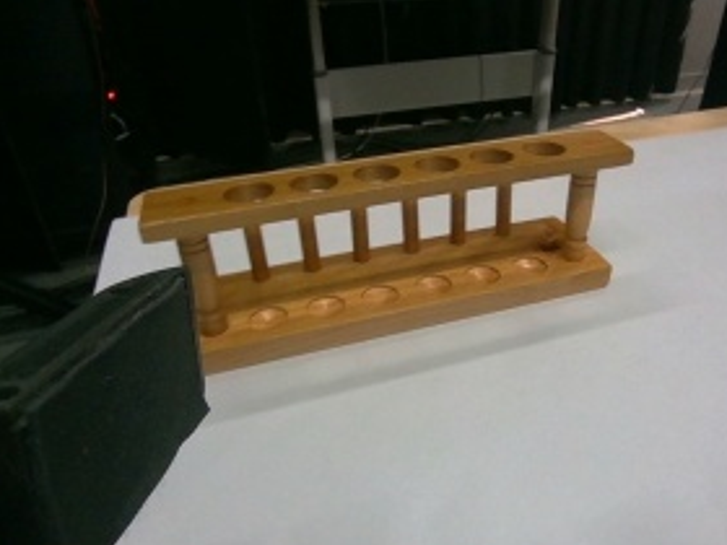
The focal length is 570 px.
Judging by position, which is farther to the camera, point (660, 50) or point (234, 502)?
point (660, 50)

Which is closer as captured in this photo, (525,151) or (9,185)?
(525,151)

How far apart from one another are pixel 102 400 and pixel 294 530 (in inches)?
6.38

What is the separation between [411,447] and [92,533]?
7.18 inches

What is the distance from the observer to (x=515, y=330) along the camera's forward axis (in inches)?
11.67

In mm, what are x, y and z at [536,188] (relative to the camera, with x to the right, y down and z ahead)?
(139, -68, 440)

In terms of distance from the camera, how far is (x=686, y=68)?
2.50 meters

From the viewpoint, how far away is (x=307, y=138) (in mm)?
2279

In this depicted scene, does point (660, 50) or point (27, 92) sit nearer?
point (27, 92)

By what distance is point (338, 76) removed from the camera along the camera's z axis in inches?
68.29

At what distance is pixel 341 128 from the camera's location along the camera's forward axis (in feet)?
7.44

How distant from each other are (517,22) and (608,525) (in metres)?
2.29

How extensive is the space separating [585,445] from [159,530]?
0.17m

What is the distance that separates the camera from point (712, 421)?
23.3cm

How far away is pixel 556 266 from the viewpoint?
32.1 centimetres

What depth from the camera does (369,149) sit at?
84.81 inches

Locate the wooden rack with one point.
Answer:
(393, 242)

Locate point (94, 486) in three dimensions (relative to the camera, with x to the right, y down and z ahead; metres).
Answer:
(-0.031, 0.025, 0.069)
